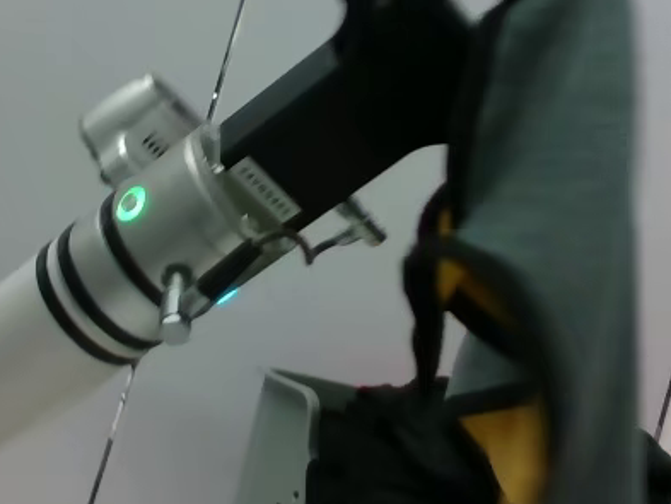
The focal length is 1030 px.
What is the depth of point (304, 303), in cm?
75.9
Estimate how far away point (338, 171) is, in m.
0.346
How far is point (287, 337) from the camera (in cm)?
75.6
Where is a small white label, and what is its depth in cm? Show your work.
Position in the image: (248, 171)
Edges: (237, 164), (294, 215)
Size in pixels = √((294 − 237)² + (215 − 164)²) = 76 px
True size ≈ 2.7 cm
Distance = focal length × true size ÷ size in pixels = 1030 × 2.7 ÷ 76 = 36.6 cm
